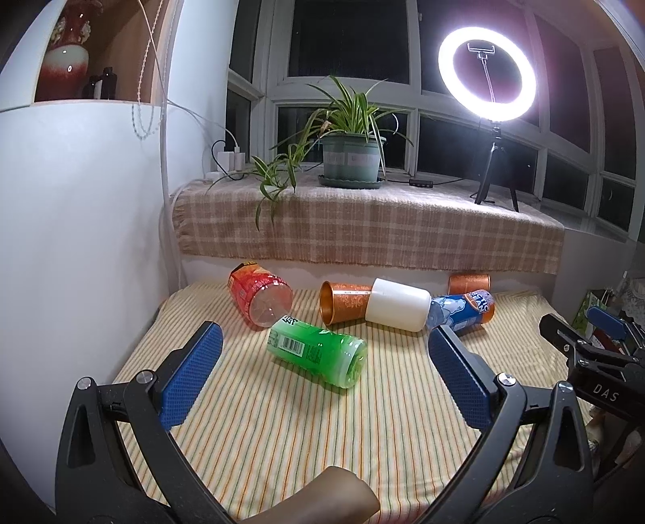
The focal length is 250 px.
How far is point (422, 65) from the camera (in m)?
0.86
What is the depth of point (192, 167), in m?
0.52
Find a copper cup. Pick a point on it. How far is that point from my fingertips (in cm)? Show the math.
Where the fingertips would meet: at (322, 320), depth ≈ 13.1 cm
Copper cup: at (343, 302), depth ≈ 37.0 cm
Forward = object depth - fingertip depth = 37.0 - 13.1 = 23.9 cm
Right of the fingertips ≈ 3.1 cm
Down from the fingertips ≈ 3.6 cm
Straight-line distance = sqrt(forward^2 + right^2 + down^2) = sqrt(23.9^2 + 3.1^2 + 3.6^2) = 24.4 cm
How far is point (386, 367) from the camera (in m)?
0.31
